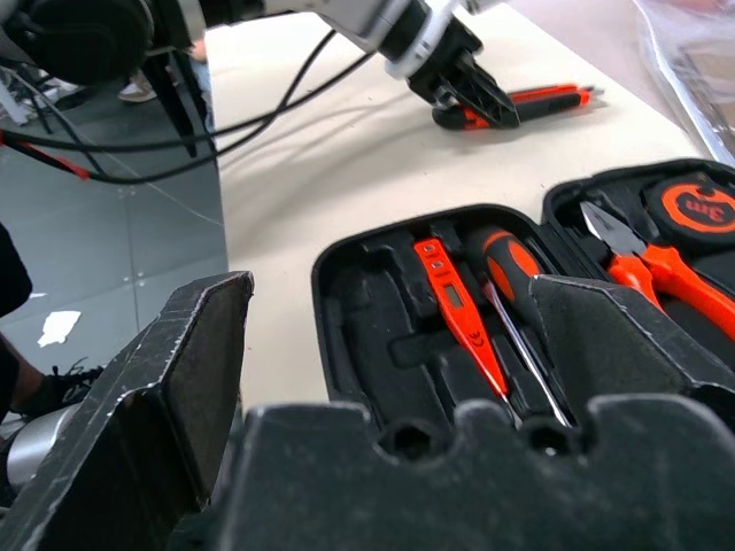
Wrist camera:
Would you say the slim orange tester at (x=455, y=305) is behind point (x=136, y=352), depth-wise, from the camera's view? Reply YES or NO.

YES

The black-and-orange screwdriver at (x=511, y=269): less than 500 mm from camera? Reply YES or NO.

YES

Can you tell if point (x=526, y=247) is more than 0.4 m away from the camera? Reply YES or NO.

NO

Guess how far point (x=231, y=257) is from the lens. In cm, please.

About 30.9 cm

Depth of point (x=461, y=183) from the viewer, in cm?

About 33.8 cm

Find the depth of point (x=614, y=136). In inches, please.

About 14.3 in

